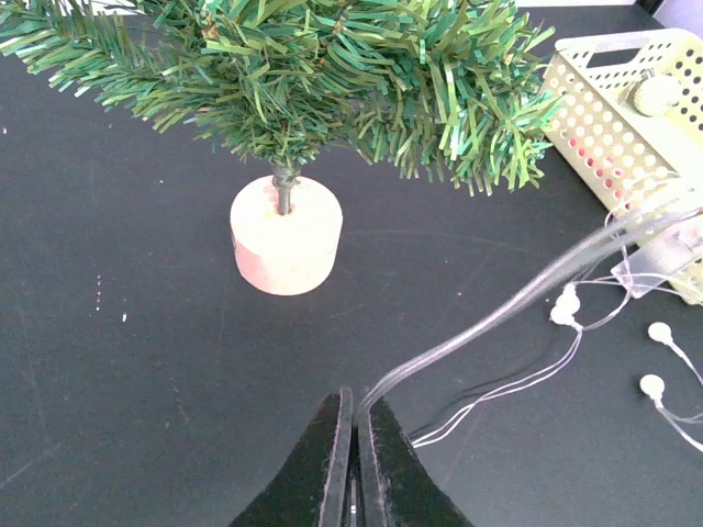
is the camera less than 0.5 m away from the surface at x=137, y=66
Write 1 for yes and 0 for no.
1
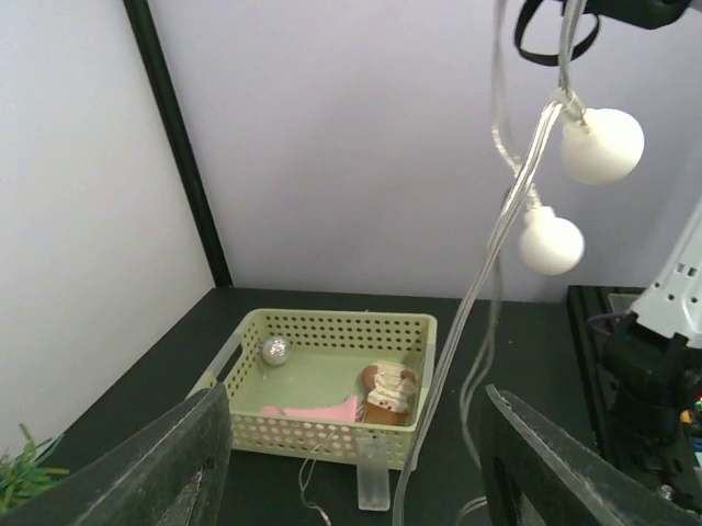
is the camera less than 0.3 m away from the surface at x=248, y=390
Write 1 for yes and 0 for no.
0
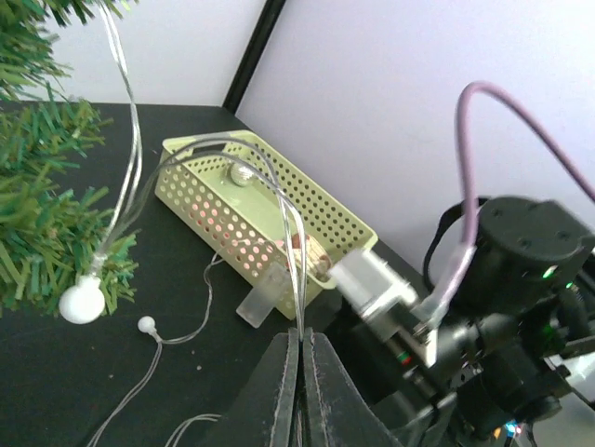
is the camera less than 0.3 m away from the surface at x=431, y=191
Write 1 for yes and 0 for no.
0
